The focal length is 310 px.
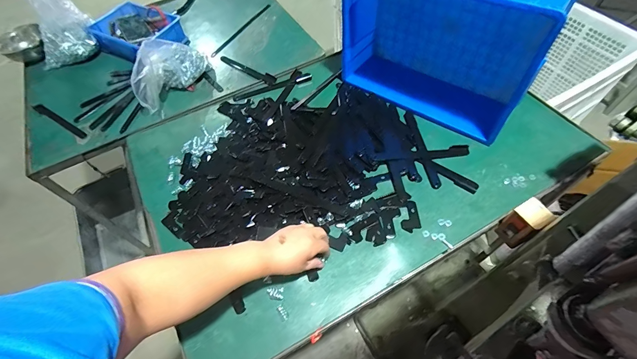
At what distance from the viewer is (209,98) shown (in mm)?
807

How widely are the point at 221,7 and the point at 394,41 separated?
576mm

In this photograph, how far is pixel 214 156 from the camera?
693 mm

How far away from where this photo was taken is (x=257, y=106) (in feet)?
2.56

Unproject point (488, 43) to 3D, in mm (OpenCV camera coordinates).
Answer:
(356, -284, 651)

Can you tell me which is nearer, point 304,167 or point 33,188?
point 304,167

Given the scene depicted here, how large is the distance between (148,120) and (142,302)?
21.97 inches

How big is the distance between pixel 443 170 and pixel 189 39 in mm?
801

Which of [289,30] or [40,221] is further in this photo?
[40,221]

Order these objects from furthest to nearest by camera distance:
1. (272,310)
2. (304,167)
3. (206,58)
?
(206,58)
(304,167)
(272,310)

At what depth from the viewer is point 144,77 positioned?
741 millimetres

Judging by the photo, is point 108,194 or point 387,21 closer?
point 387,21

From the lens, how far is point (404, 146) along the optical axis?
2.246 ft

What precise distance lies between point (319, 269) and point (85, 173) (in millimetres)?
1207

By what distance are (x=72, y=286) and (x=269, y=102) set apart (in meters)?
0.59

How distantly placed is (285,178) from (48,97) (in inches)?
26.93

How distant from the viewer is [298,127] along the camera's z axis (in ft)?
2.35

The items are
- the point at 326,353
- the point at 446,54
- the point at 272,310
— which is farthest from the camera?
the point at 326,353

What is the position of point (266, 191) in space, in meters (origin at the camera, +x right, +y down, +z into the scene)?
(-0.106, 0.025, 0.629)

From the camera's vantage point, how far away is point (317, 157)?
0.66m

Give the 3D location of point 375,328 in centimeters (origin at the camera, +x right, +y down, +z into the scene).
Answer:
(19.1, 49.7, 104.0)

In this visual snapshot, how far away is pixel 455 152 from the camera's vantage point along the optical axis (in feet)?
2.21

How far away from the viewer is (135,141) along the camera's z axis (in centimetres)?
75.3
